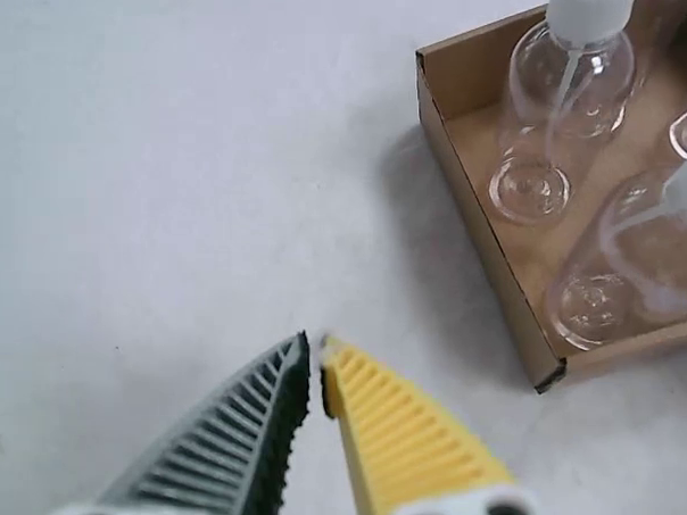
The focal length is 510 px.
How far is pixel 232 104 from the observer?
29.4 centimetres

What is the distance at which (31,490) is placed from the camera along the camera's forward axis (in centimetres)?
22.9

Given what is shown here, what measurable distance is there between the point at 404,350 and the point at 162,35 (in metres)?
0.248

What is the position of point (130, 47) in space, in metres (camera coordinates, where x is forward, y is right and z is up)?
(0.323, -0.134, 0.132)

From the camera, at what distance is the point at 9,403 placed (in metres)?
0.248

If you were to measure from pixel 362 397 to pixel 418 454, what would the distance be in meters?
0.019

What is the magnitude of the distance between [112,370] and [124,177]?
107 mm

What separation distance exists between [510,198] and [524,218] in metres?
0.012

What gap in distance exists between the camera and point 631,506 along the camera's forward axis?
0.188 meters

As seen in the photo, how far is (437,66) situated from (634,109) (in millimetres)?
101

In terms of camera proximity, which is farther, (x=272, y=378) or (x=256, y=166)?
(x=256, y=166)

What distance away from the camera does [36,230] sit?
0.284 metres

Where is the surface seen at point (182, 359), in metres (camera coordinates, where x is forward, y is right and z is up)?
(0.241, -0.075, -0.048)

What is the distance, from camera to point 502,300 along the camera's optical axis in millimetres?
213

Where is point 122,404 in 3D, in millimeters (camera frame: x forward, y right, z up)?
(238, -102, -68)

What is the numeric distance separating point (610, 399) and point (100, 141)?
292 millimetres

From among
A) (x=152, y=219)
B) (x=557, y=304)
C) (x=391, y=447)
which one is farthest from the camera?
(x=152, y=219)

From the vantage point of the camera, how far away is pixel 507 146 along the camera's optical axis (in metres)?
0.218

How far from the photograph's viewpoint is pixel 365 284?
9.41 inches

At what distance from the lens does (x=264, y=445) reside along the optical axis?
0.304 feet

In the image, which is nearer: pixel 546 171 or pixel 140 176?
pixel 546 171

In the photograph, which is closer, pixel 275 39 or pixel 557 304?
pixel 557 304

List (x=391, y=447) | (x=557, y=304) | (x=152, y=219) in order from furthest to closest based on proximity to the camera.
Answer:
(x=152, y=219), (x=557, y=304), (x=391, y=447)
